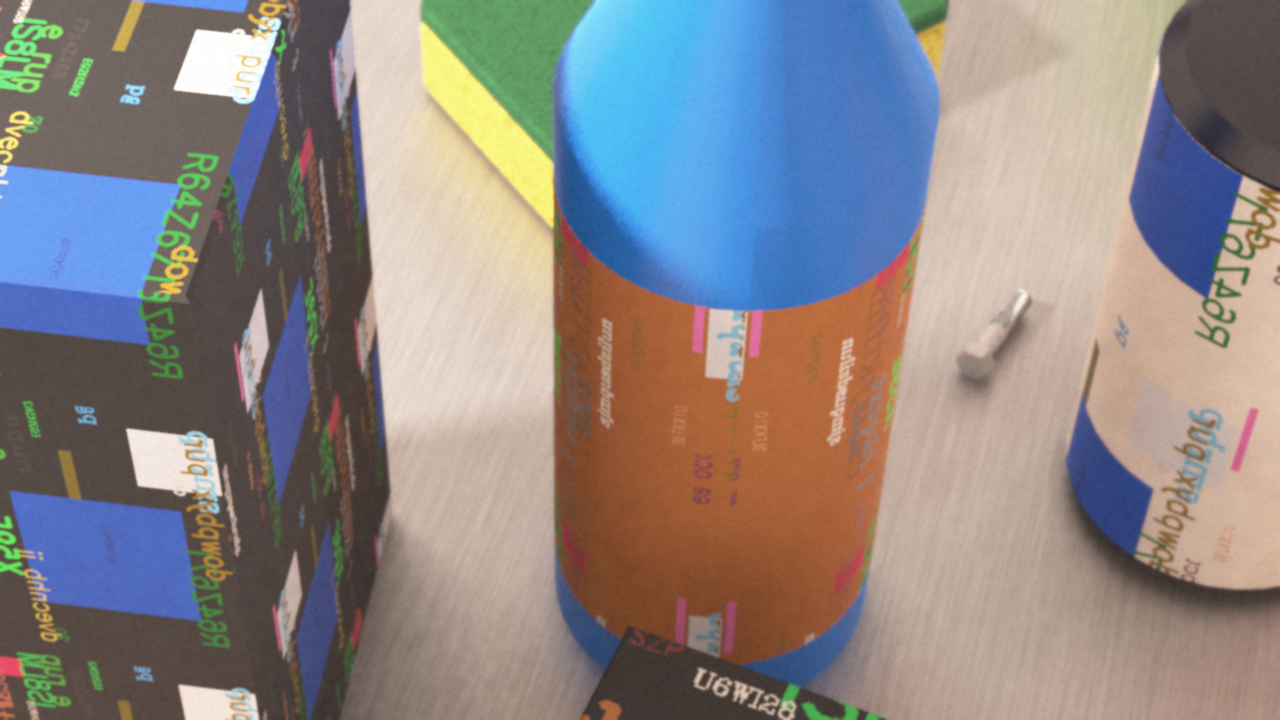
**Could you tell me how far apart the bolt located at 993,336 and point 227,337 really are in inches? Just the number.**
9.6

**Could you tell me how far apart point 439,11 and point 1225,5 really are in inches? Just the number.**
8.2

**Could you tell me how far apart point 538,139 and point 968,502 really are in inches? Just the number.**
5.1

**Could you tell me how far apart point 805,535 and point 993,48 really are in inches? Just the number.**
8.4

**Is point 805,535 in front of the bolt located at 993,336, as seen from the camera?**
Yes

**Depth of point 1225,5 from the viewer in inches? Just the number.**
18.3

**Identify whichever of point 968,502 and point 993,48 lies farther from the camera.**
point 993,48

